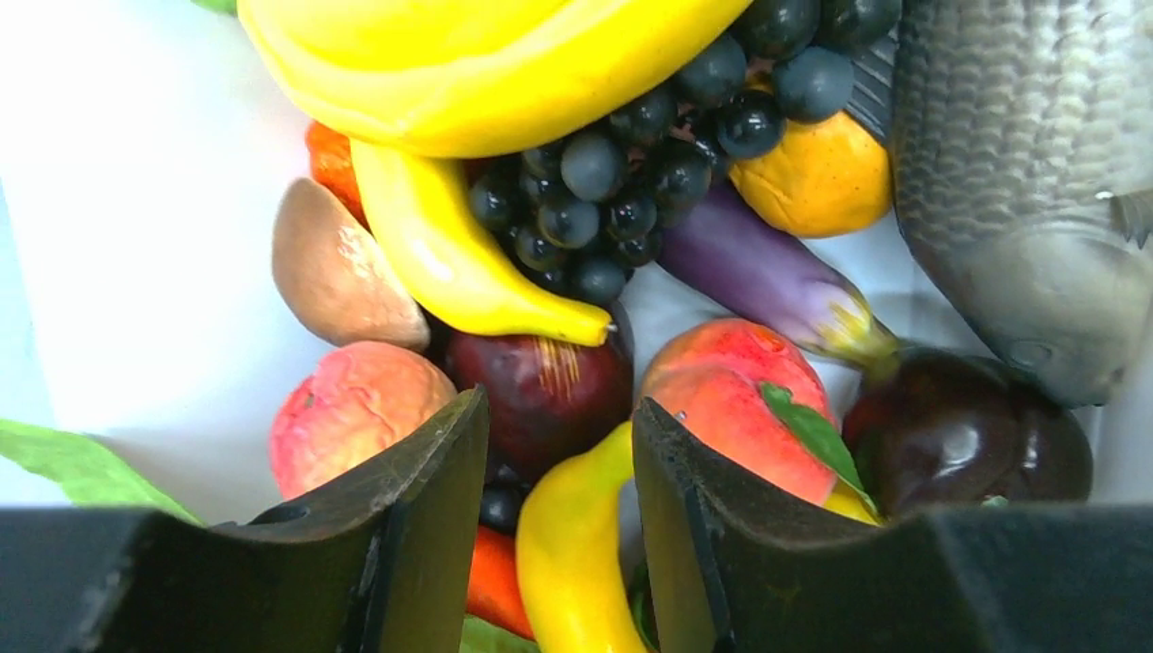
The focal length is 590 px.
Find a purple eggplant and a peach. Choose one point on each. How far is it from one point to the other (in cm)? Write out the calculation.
Purple eggplant: pixel (747, 264), depth ≈ 19.7 cm
Peach: pixel (374, 391), depth ≈ 17.8 cm
Difference in the image plane ≈ 12.6 cm
Depth difference = 19.7 − 17.8 = 1.9 cm
Straight-line distance = √(difference in the image plane² + depth difference²) = √(12.6² + 1.9²) = 12.7 cm
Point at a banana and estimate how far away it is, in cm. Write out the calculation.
Position in the image: (462, 279)
Opposite edges: (351, 144), (539, 335)
Apparent size = √((539 − 351)² + (335 − 144)²) = 268 px
Actual size ≈ 8.3 cm
Distance = focal length × actual size ÷ apparent size = 590 × 8.3 ÷ 268 = 18.3 cm
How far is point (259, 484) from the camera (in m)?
0.21
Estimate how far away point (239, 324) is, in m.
0.22
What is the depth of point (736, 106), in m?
0.15
